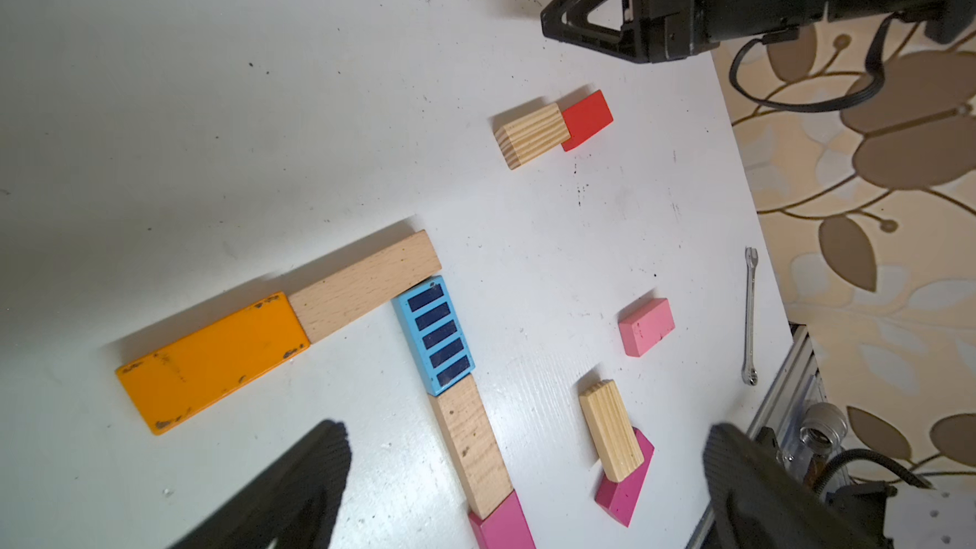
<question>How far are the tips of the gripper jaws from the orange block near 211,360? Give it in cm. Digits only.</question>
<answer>14.3</answer>
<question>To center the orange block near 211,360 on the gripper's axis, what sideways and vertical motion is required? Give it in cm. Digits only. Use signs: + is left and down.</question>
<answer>(13.1, 2.5)</answer>
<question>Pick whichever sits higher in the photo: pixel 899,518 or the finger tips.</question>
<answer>The finger tips.</answer>
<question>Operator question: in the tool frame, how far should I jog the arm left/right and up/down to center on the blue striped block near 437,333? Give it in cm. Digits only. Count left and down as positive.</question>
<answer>(5.3, 5.7)</answer>
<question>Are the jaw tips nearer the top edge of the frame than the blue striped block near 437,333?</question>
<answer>No.</answer>
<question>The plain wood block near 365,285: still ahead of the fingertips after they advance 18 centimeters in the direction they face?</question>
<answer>No.</answer>
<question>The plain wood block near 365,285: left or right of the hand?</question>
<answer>left</answer>
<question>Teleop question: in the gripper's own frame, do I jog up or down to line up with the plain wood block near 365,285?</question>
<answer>down</answer>
